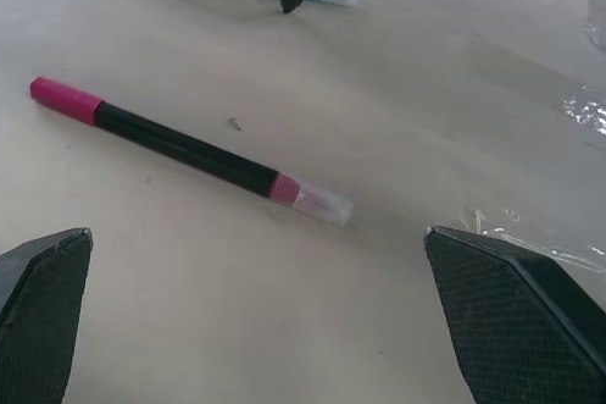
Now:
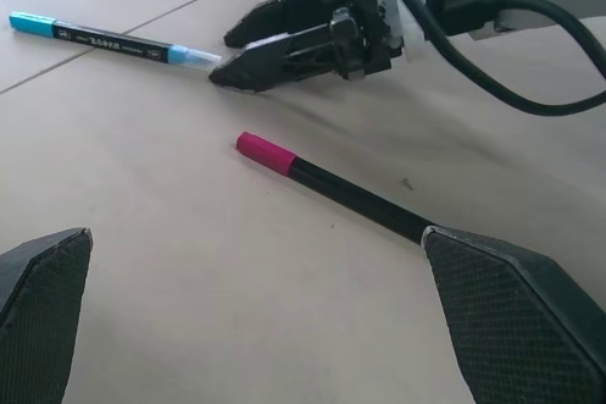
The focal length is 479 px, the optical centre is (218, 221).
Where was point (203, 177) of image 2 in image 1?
out of view
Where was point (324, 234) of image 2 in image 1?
[138, 190]
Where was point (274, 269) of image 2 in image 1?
hidden
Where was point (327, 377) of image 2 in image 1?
[139, 362]
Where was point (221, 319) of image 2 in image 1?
hidden
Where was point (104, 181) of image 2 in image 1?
out of view
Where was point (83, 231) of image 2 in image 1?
on the gripper
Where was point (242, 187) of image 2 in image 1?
[35, 143]
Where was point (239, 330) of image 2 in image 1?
hidden
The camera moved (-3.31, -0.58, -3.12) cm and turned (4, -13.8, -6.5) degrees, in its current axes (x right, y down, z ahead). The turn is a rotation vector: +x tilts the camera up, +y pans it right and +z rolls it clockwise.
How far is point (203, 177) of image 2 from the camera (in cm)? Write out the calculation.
Same point in image 1: out of view, so can't triangulate
Depth: about 23.2 cm
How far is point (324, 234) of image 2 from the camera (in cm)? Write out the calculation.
Same point in image 1: (138, 190)
Lens distortion: small
Corrected for the turn = (138, 190) rotated by (-4, 13.8, 6.5) degrees = (256, 221)
Parallax in x = 256 - 324 = -68 px
Pixels from centre = 256 - 218 = 38 px
Depth = (focal length * move right - pixels from centre * move ahead) / parallax = (479 * (-3.31) - 38 * (-3.12)) / (-68) = (-1585.49 - (-118.56)) / (-68) = -1466.93 / (-68) = 21.6 cm
